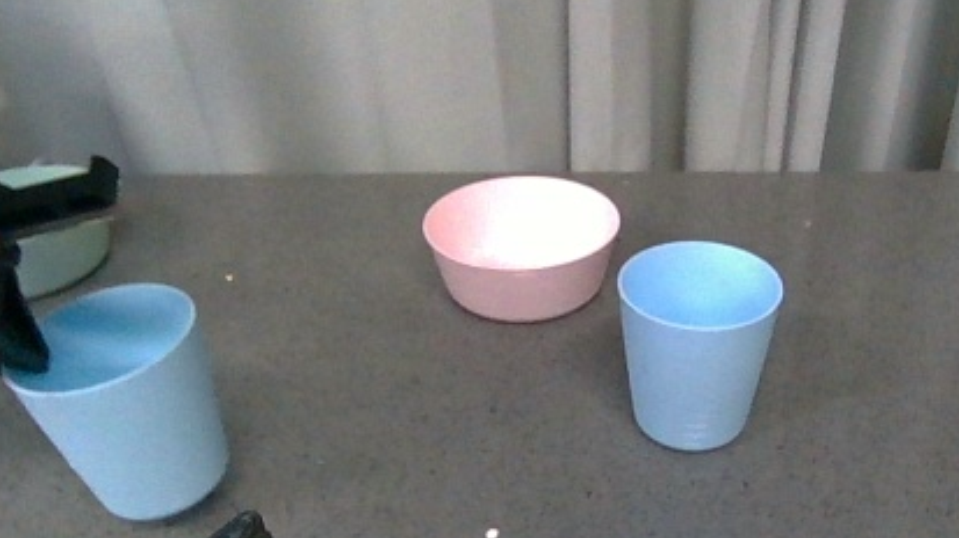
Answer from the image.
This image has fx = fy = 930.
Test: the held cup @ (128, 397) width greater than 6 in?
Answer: Nope.
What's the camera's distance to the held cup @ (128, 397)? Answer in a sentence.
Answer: Measured from the camera, the held cup @ (128, 397) is 14.1 in away.
